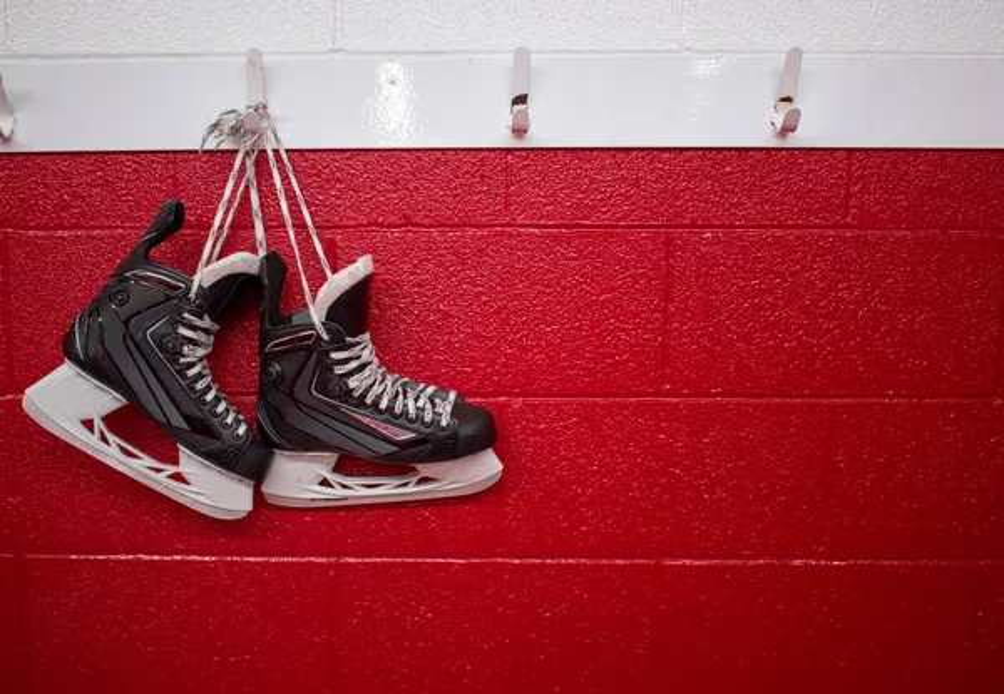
Operator: Report the point-to-point distance between pixel column 362, row 27 and the white skate blade holder at column 362, row 490. I need it in cm. Digits only.
Robot: 55.3
Operator: How much is the distance from pixel column 394, row 166 to pixel column 951, row 204 in cm? Digits only.
Robot: 67.5
Operator: What is the depth value of the white skate blade holder at column 362, row 490 in cm? Digits only.
Robot: 79.1
Operator: What's the camera's distance to pixel column 394, row 166 in cm? Digits only.
Robot: 78.6
Operator: How far does the camera sit from pixel column 618, row 308 in cm? Digits only.
Robot: 80.2
Operator: Estimate how far from the lens pixel column 951, row 204 is. I need it in cm. Digits only.
Robot: 79.1
Operator: Give me the range from the camera to pixel column 362, row 27. I need it in cm. Digits only.
Robot: 77.5
